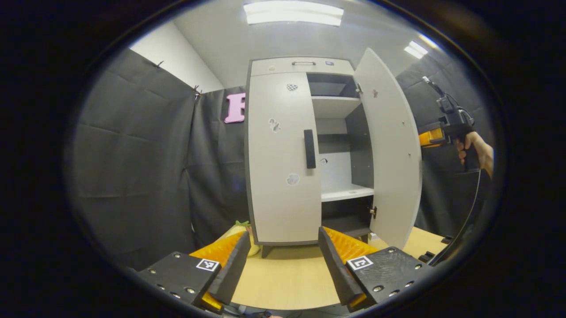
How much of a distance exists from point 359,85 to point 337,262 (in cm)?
71.2

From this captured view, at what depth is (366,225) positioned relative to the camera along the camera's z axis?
1.837 ft

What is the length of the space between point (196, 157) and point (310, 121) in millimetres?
997

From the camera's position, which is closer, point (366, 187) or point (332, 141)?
point (366, 187)

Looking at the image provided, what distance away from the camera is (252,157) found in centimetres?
52.1

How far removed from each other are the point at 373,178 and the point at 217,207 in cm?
115.5

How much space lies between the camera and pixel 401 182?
0.34 metres

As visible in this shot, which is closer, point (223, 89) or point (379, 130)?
point (379, 130)

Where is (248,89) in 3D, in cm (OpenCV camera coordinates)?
(-15.0, -36.9, 54.5)

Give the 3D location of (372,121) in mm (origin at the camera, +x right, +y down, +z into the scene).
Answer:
(377, -194, 477)

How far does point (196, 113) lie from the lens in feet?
3.55

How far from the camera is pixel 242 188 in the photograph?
108.4 cm

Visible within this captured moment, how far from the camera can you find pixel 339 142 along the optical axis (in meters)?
0.81

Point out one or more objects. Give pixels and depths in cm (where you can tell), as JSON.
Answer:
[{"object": "slim handle", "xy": [304, 63], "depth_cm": 54.4}, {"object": "light wood table", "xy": [283, 274]}]

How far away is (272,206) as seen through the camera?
1.672 feet

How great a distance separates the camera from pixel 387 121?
38.2 cm

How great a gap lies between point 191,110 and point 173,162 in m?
0.61

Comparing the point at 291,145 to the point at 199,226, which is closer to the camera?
the point at 291,145
